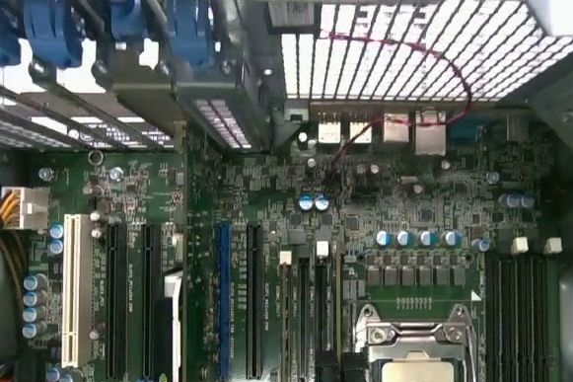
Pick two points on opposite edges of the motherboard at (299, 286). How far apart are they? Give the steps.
Actual span ≈ 31.2 cm
Edge pixels: (29, 294), (554, 280)
Apparent span = √((554 − 29)² + (294 − 280)²) = 525 px
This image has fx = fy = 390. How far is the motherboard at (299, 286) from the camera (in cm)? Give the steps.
Depth = focal length × actual span / apparent span = 390 × 31.2 / 525 = 23.2 cm
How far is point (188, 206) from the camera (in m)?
0.166
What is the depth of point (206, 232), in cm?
19.2
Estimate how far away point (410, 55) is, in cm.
14.8
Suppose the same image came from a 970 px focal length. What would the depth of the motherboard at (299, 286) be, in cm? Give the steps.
Depth = focal length × actual span / apparent span = 970 × 31.2 / 525 = 57.6 cm
